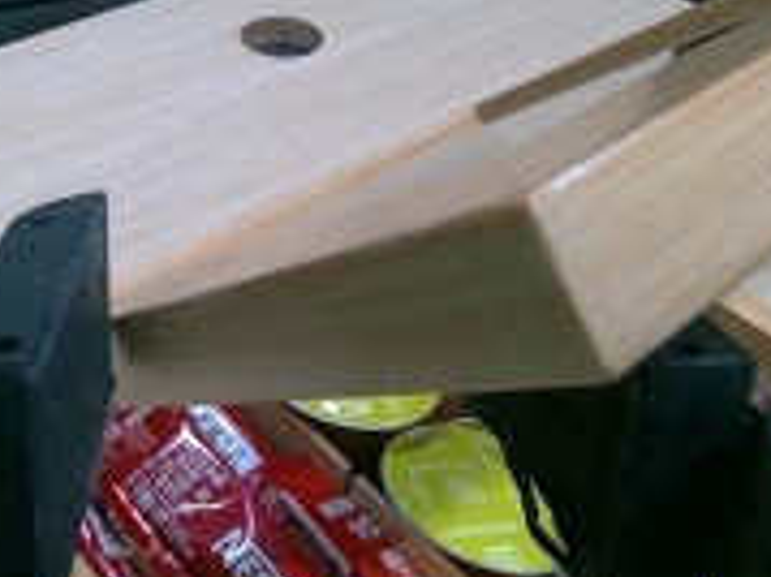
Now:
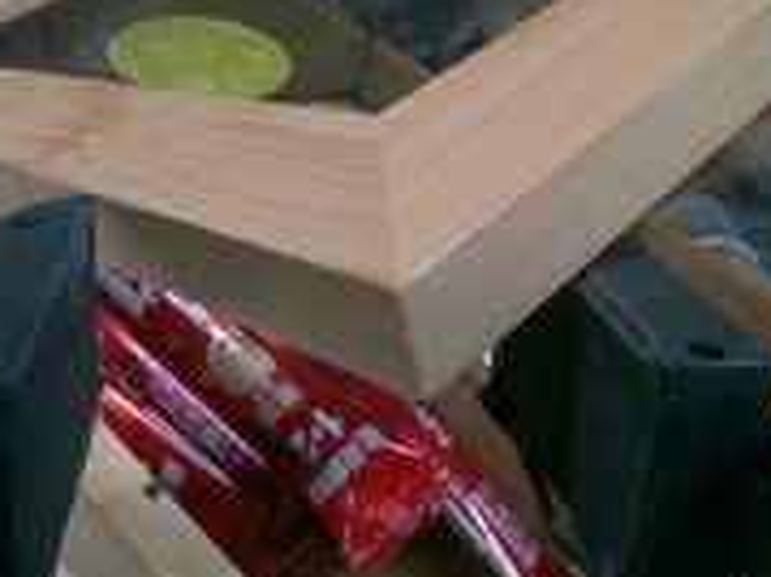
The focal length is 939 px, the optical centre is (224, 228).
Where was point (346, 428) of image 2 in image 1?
out of view
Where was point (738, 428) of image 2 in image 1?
on the gripper
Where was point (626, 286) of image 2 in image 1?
on the gripper
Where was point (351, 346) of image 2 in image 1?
on the gripper
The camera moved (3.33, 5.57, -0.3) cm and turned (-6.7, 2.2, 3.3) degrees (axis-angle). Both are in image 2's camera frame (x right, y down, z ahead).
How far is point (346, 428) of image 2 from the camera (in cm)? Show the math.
Match in image 1: out of view, so can't triangulate
Depth by eye ≈ 18.7 cm
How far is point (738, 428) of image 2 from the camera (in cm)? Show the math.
Match in image 1: it moves with the camera, so can't triangulate
Depth by eye ≈ 7.0 cm
